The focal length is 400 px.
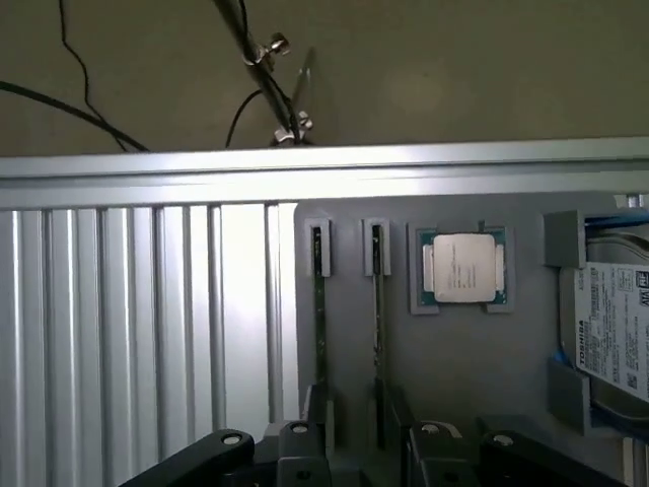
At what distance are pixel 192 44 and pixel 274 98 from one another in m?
0.731

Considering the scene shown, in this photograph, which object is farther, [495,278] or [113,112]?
[113,112]

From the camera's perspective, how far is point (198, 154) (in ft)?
0.903

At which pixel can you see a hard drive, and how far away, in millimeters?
(613, 325), 198 millimeters

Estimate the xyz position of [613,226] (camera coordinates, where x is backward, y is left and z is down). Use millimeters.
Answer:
(-209, -153, -11)

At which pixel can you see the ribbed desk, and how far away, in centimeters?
[131,325], 27.8 centimeters

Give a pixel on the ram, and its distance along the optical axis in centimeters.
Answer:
[378, 305], 25.5 centimeters

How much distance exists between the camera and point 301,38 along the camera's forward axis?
3.739 ft

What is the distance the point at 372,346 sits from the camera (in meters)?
0.260

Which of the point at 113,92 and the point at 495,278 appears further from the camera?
the point at 113,92

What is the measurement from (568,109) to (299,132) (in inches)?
32.69

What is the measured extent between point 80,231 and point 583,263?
12.68 inches

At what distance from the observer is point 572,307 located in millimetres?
234

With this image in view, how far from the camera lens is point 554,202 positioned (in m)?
0.255

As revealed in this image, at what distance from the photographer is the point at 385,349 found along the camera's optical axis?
26.0 cm

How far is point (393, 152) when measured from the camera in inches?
10.58

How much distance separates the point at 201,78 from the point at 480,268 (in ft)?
3.591

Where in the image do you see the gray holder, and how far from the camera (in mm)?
[456, 366], 257 mm

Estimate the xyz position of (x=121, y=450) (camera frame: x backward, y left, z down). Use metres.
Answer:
(-0.277, 0.142, 0.142)

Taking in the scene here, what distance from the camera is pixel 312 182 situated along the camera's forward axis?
0.272 metres

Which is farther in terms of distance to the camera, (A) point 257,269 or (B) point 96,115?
(B) point 96,115

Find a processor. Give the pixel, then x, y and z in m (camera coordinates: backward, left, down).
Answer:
(465, 268), at (-0.245, -0.087, 0.012)
